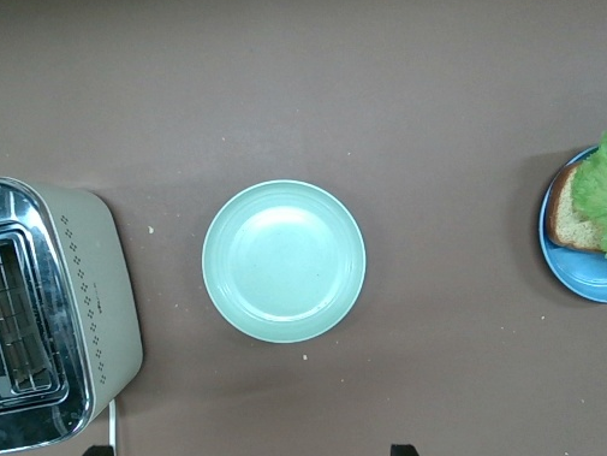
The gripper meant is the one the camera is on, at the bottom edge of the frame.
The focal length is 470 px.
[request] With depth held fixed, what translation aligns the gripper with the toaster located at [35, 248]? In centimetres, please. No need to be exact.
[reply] 21 cm to the left / 7 cm up.
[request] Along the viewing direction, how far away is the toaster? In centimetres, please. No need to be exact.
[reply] 41 cm.
